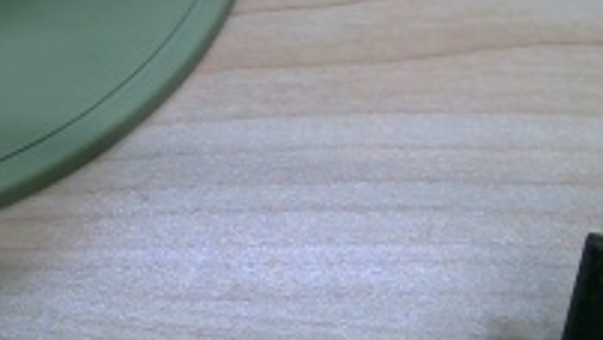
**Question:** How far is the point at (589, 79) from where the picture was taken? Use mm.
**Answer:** approximately 133mm

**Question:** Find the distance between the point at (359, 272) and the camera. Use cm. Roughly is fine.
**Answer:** approximately 10cm

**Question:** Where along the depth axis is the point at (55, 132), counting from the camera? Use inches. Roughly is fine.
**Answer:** approximately 4in

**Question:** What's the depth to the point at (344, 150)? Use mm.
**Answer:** approximately 116mm

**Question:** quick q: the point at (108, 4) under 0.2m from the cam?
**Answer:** yep

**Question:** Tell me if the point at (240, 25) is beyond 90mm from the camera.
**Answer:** yep

